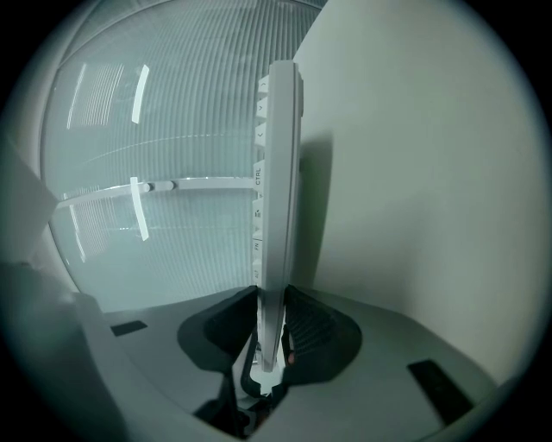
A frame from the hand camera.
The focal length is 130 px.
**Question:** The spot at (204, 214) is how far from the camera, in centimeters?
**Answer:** 41.6 cm

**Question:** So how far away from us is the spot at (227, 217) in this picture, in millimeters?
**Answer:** 440 mm

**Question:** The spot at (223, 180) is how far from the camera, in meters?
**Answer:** 0.376 m

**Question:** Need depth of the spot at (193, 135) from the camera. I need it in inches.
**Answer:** 12.9 in

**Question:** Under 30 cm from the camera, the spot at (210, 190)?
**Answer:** No

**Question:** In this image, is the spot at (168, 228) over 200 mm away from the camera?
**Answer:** Yes

